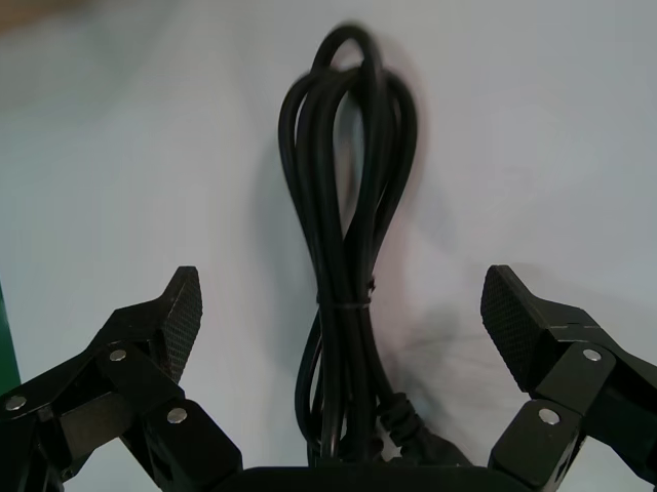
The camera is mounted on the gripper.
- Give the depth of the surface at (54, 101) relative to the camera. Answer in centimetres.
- 26.6 cm.
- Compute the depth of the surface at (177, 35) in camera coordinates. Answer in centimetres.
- 21.9 cm.
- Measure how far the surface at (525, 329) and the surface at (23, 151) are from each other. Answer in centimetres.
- 31.7 cm.
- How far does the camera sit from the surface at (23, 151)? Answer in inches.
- 11.4 in.
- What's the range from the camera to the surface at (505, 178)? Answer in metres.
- 0.169 m.
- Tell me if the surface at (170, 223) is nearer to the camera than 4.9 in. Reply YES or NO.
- NO.
